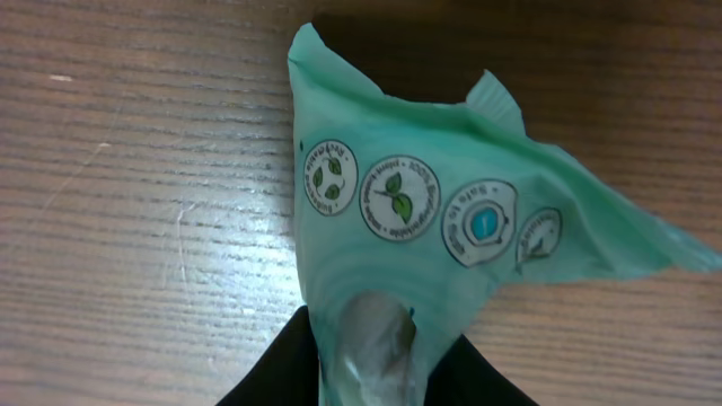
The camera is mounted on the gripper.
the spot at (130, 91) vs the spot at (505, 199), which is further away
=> spot at (130, 91)
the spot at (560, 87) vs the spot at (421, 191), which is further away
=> spot at (560, 87)
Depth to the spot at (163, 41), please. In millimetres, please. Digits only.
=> 86
